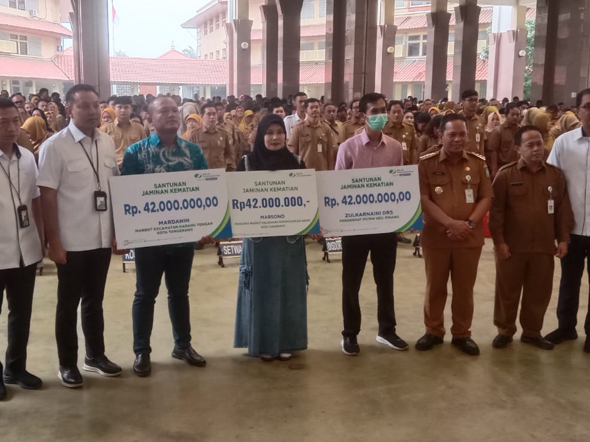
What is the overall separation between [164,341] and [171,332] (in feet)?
0.65

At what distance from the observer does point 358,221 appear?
14.6 feet

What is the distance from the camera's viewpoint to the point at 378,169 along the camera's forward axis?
4471mm

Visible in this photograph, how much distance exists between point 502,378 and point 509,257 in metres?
0.90

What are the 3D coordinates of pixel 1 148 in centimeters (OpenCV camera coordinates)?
(-164, -41, 367)

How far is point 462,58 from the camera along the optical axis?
23.7 meters

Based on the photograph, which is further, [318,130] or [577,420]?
[318,130]

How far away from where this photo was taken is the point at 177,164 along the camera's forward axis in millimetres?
4192

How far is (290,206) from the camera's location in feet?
14.1

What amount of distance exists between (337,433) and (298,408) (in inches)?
14.7

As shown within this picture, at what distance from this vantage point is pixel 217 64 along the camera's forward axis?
48.0 m

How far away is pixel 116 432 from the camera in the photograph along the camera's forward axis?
11.4 feet

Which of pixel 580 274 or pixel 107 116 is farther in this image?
pixel 107 116

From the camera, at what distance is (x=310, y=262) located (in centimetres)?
756

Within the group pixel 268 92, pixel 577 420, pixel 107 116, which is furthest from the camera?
pixel 268 92

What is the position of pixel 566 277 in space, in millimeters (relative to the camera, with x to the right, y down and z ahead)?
(2002, 418, 4880)

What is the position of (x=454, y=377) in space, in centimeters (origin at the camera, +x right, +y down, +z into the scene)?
(103, 101, 427)

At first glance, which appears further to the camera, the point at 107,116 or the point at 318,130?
the point at 107,116

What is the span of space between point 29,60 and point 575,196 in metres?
42.9

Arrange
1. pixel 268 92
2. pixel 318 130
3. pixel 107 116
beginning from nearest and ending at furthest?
pixel 318 130, pixel 107 116, pixel 268 92

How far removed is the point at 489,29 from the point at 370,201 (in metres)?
39.5

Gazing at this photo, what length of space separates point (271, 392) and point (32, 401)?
1.39 m

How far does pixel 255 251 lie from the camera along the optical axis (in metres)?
4.35
